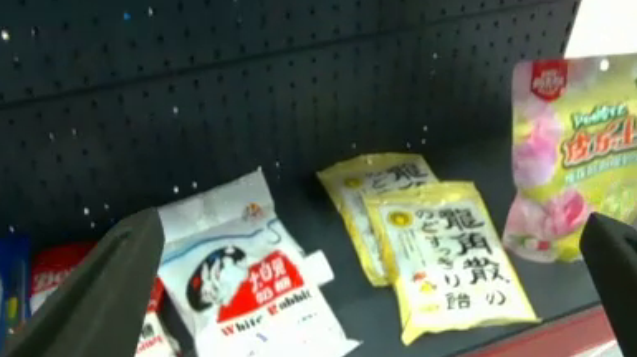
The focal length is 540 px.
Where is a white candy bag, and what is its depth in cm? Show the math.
Location: (245, 295)
Endpoints: (186, 323), (303, 258)
Size in the image = √((303 - 186)² + (323 - 258)²) = 134 px
True size ≈ 12.1 cm
Distance = focal length × true size / size in the image = 540 × 12.1 / 134 = 48.8 cm
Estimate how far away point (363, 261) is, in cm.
55.6
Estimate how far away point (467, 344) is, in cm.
49.6
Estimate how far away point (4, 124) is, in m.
0.494
